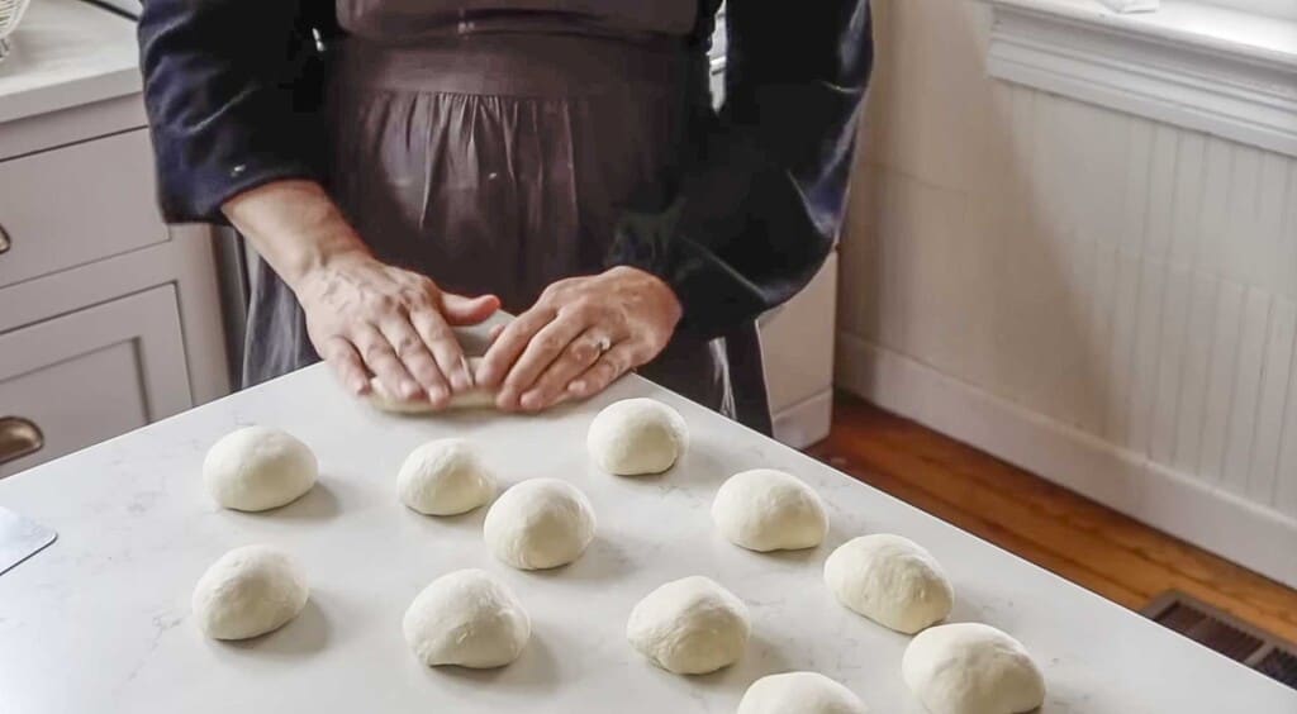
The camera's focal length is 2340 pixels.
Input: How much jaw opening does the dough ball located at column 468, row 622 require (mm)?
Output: 78 mm or so.
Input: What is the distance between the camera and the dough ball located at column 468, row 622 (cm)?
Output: Around 142.1 cm.
